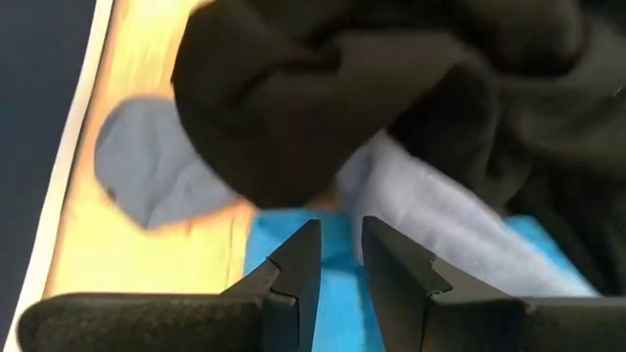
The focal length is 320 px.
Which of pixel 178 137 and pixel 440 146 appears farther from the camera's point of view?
pixel 178 137

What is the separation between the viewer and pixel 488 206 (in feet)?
0.457

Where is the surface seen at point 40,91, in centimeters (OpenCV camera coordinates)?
(-16.2, -5.2, 18.4)

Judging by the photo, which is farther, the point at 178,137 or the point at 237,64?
the point at 178,137

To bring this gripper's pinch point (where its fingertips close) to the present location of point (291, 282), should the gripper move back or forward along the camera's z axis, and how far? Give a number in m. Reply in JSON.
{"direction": "back", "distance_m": 0.047}

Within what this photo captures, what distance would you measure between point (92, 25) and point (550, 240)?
299 millimetres

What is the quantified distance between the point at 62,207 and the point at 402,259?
0.682 feet

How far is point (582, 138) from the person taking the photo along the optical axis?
0.416ft

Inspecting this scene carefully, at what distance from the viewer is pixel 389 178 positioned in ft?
0.425

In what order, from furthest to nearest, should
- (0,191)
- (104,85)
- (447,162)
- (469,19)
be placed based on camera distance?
1. (104,85)
2. (0,191)
3. (447,162)
4. (469,19)

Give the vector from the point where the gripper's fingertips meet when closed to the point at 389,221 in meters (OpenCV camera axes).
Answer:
(0.020, -0.002, 0.017)

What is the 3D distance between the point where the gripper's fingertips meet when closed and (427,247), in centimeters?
3.4

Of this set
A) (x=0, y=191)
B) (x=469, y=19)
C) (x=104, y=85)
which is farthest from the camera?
(x=104, y=85)

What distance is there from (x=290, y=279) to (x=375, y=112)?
0.205 ft

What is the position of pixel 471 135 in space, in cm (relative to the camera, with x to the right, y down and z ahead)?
(6.0, -1.7, 12.1)

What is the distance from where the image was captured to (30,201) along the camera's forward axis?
17.1 centimetres

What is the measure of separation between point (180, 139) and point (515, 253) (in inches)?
7.34

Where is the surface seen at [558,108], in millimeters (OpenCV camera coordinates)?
(94, -27, 121)

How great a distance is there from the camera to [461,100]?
11.5 cm

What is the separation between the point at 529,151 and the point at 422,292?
104mm

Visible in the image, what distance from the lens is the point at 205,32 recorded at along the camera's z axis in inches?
5.59

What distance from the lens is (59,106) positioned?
0.185m

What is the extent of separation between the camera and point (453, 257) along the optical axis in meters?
0.115

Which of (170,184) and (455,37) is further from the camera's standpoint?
(170,184)

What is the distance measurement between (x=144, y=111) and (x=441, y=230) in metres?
0.190

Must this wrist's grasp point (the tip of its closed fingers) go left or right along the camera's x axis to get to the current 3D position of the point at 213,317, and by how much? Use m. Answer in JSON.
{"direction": "left", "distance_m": 0.021}

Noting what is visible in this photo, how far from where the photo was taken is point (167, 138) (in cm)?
20.0
